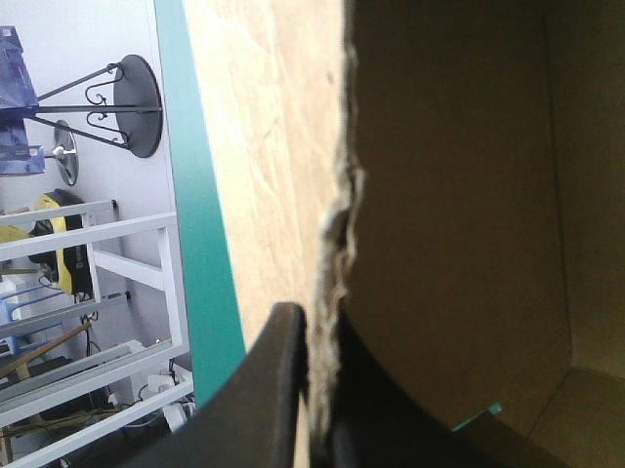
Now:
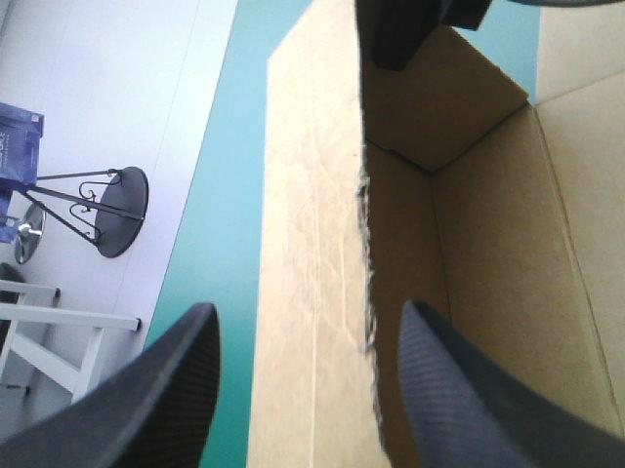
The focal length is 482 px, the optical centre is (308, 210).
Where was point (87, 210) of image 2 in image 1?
[104, 116]
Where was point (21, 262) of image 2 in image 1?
[72, 184]
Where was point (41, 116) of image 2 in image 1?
[12, 28]
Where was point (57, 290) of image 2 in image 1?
[113, 201]
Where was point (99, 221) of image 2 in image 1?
[121, 124]
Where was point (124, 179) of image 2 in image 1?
[127, 72]
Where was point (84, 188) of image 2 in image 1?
[91, 94]
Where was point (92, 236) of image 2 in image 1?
[121, 141]
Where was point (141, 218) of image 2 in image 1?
[159, 109]
